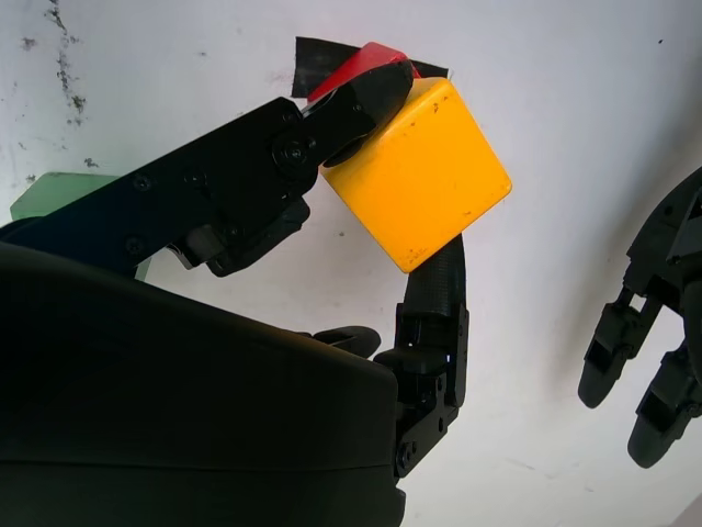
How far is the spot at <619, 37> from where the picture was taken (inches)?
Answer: The spot at <619, 37> sits about 9.6 inches away.
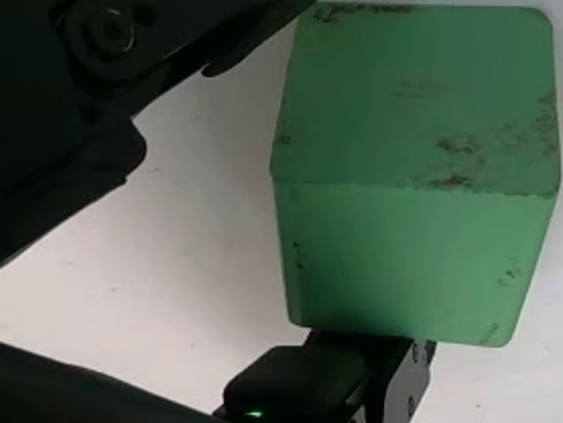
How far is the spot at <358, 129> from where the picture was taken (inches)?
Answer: The spot at <358, 129> sits about 5.3 inches away.
